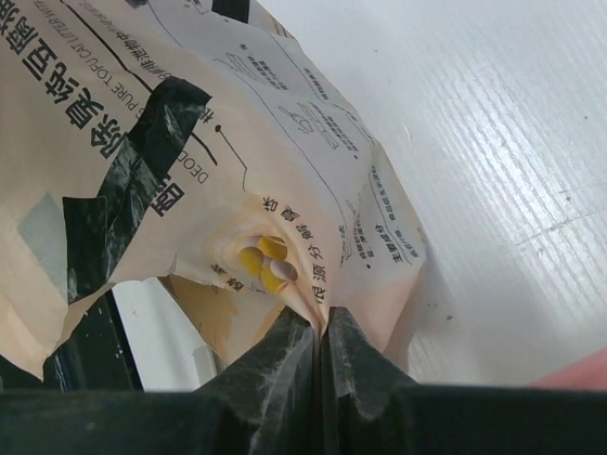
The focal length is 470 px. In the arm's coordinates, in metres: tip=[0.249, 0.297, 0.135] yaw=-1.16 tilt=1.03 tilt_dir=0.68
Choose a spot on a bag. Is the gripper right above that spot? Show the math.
Bag: pixel (86, 130)
Spot straight below the gripper: (407, 311)
Offset right in the image: about -0.065 m
Offset up in the image: about 0.058 m
Image right, in the arm's axes = (cos(yaw), sin(yaw)) = (cos(-1.16), sin(-1.16)) = (0.399, -0.917)
Image up, in the arm's axes = (-sin(yaw), cos(yaw)) = (0.917, 0.399)
Move = offset right * image right + offset up * image up = -0.065 * (0.399, -0.917) + 0.058 * (0.917, 0.399) = (0.027, 0.083) m
Target = tip + move = (0.249, 0.297) + (0.027, 0.083) = (0.276, 0.380) m
Length of the move = sqrt(0.027^2 + 0.083^2) = 0.087 m
Lined up (within 0.02 m)? 0.087 >= 0.02, so no
